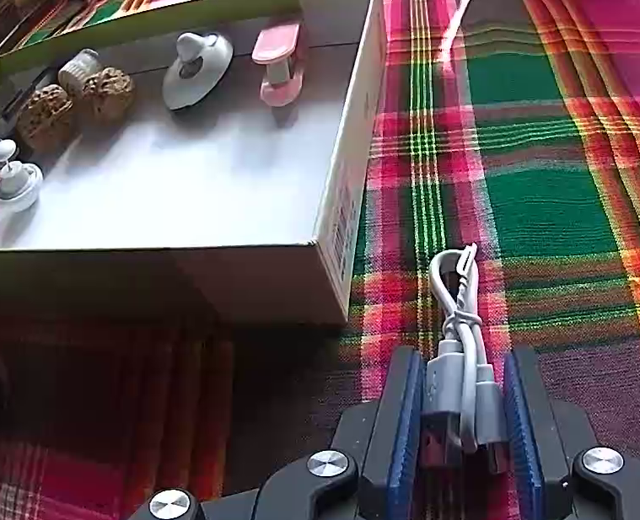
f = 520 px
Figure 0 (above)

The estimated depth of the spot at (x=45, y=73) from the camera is 250 mm.
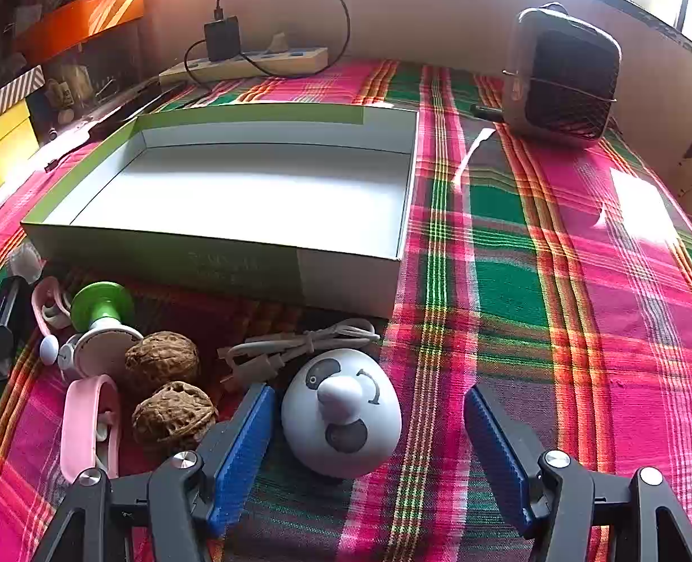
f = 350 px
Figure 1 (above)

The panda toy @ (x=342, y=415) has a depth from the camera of 95 mm.
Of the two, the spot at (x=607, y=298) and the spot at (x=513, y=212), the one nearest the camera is the spot at (x=607, y=298).
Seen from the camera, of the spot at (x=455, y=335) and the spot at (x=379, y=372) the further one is the spot at (x=455, y=335).
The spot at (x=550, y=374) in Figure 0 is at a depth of 120 mm.
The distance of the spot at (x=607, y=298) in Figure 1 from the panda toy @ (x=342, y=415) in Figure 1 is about 159 mm.
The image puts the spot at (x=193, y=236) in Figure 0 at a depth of 176 mm.
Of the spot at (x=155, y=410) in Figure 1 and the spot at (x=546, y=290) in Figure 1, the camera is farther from the spot at (x=546, y=290) in Figure 1.
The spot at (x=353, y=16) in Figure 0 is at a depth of 214 mm.
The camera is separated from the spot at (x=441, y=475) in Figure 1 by 103 mm.
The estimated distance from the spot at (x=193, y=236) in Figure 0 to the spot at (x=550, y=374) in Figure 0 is 122 mm.
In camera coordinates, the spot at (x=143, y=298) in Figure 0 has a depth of 148 mm.
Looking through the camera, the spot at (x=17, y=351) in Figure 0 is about 168 mm away.
